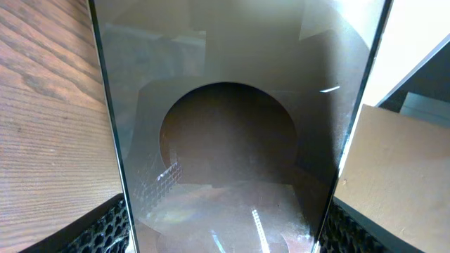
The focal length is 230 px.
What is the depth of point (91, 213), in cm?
7.4
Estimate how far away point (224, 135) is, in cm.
8.3
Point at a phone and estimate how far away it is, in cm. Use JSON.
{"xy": [235, 74], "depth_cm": 7.4}
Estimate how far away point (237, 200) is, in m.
0.09
